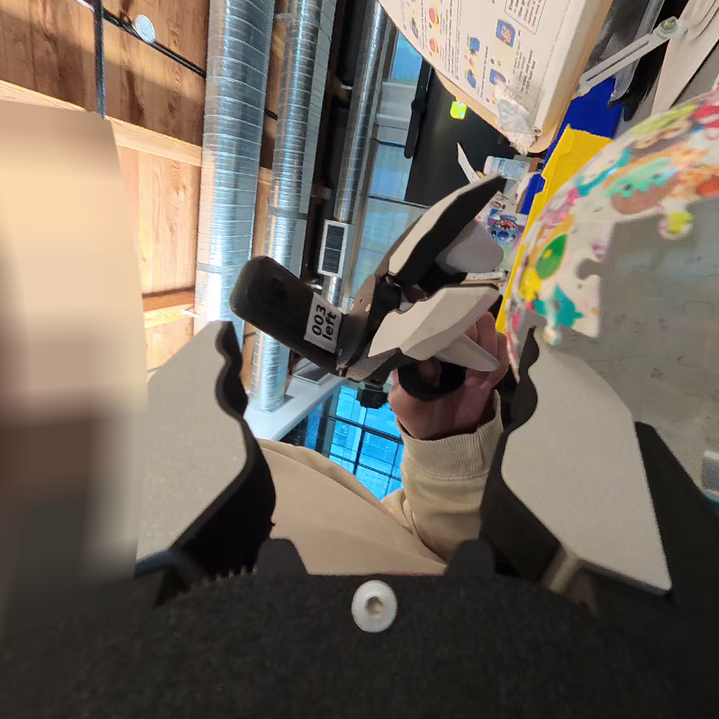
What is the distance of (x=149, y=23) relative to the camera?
2.313 m

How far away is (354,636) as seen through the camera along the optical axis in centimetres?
4.7

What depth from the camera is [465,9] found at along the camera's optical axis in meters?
0.429

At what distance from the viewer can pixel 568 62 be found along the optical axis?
36.0 centimetres

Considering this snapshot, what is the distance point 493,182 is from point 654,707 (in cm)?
19.5

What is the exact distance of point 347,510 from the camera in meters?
0.358

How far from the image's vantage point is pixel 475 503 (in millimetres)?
318

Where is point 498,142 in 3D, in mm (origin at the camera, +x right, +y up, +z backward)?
(1300, 2007, -3312)

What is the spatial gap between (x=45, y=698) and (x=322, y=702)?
0.110 feet

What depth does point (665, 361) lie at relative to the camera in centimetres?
8.3

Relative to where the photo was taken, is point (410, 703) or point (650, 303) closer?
point (410, 703)

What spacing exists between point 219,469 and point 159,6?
3.747m

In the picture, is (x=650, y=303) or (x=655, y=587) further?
(x=650, y=303)

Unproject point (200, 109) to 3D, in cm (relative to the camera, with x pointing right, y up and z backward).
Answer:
(-130.4, 208.3, -312.2)

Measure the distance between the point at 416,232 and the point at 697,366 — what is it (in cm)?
17.3

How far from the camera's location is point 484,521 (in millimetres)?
77

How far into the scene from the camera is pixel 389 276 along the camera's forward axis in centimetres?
25.3

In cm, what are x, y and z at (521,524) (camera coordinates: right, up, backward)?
(2.9, -2.9, -6.5)

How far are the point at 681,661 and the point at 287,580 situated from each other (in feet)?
0.172

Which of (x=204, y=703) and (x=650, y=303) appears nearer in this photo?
(x=204, y=703)

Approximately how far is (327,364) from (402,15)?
0.597 meters
